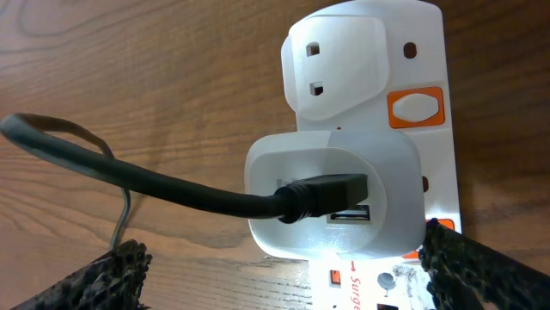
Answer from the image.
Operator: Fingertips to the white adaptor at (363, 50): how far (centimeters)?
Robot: 8.9 cm
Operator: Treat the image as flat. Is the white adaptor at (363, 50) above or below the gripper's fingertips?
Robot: above
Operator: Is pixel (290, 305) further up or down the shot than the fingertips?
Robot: down
